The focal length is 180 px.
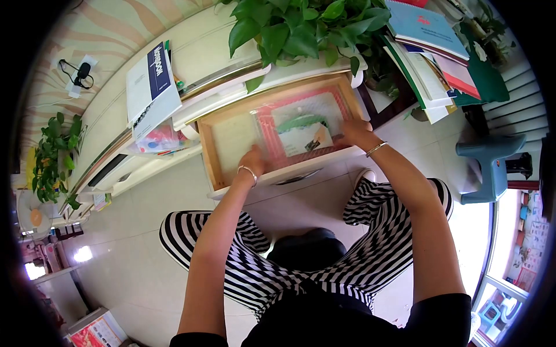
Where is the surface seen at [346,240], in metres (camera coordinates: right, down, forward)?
(0.268, 0.266, 0.688)

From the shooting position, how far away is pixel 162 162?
2.122 feet

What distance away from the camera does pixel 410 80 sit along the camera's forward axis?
0.26m

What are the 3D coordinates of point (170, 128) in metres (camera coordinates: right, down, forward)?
(-0.386, -0.167, 0.500)

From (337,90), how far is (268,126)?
0.860 feet

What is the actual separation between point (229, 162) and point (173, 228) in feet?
0.97

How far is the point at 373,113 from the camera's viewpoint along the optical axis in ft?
1.81

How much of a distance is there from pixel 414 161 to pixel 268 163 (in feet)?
2.26

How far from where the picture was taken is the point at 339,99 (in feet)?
1.72

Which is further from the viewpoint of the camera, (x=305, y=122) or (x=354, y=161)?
(x=354, y=161)

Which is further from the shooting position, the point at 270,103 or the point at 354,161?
the point at 354,161

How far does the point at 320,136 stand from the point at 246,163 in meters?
0.23

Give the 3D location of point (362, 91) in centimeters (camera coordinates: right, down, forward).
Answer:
(29.6, -32.4, 55.9)

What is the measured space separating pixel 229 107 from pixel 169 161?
381 millimetres

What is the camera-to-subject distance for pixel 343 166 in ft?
2.27

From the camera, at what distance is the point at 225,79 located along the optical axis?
0.30 m

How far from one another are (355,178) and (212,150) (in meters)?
0.56

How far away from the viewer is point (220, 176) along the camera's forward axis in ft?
1.80

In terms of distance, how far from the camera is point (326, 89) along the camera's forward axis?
516 millimetres

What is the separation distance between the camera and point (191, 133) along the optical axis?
1.628ft
